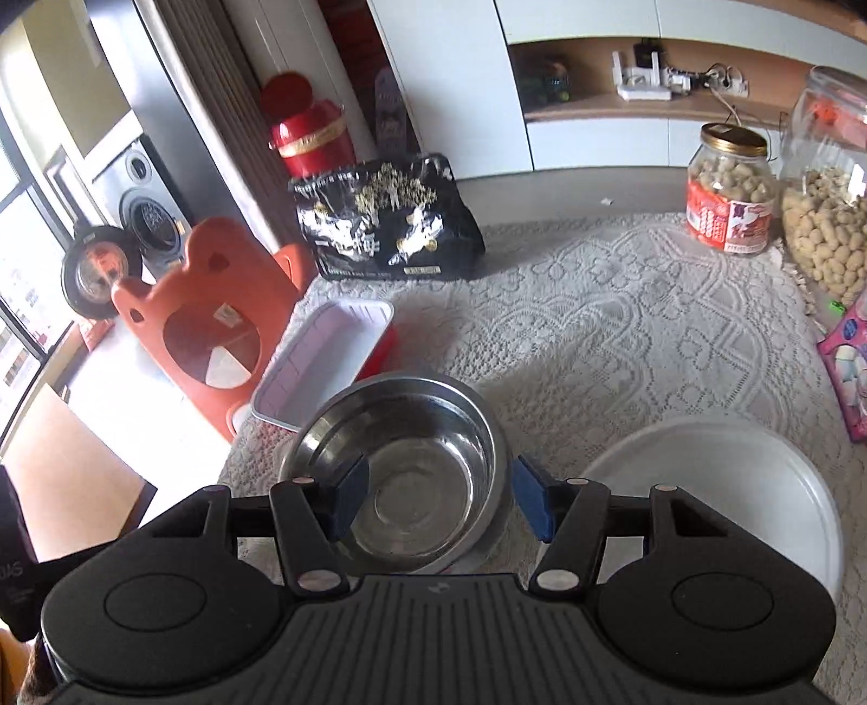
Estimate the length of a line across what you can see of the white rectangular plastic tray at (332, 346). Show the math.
Actual size ≈ 17.6 cm
Opposite edges: (274, 424), (368, 300)
Apparent size = √((368 - 274)² + (424 - 300)²) = 156 px
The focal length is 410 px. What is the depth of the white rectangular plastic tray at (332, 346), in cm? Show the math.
Depth = focal length · actual size / apparent size = 410 · 17.6 / 156 = 46.3 cm
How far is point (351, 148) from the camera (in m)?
1.315
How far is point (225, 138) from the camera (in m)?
1.129
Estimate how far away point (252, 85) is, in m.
1.180
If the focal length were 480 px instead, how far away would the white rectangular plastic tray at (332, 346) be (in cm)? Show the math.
Depth = focal length · actual size / apparent size = 480 · 17.6 / 156 = 54.2 cm
